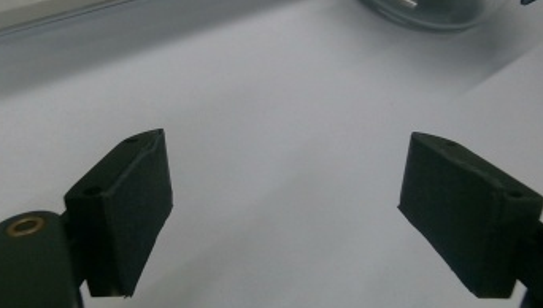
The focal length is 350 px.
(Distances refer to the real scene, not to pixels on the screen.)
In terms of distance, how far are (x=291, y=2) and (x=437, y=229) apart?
0.668 ft

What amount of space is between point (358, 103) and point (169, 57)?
0.374 feet

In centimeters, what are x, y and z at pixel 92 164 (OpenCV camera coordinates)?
(-8.3, 0.5, 15.7)

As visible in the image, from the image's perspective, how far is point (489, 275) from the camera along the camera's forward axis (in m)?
0.078

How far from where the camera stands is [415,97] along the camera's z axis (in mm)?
216

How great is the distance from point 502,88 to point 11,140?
0.290 meters

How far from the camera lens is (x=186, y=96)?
7.38 inches

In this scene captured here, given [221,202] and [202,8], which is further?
[202,8]

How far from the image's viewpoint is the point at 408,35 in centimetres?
25.0

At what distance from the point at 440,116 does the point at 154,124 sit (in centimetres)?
16.6

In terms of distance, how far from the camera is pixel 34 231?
68 mm

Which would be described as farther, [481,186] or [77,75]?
[77,75]

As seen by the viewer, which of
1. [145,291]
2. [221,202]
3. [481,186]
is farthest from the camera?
[221,202]

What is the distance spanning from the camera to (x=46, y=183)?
148 millimetres

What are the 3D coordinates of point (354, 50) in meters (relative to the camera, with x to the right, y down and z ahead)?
(0.055, -0.069, 0.232)

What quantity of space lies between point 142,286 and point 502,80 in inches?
10.09

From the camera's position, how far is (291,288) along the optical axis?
14.2 cm

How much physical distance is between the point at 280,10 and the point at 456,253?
0.203 metres

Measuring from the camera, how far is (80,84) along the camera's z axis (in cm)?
18.0

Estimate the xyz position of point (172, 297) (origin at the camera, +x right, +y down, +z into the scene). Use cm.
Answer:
(-3.9, 5.6, 13.2)

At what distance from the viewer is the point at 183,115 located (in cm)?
18.1

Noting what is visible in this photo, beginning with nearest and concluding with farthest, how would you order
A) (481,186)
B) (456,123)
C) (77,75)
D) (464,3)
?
(481,186) < (77,75) < (456,123) < (464,3)

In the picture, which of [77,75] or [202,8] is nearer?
[77,75]
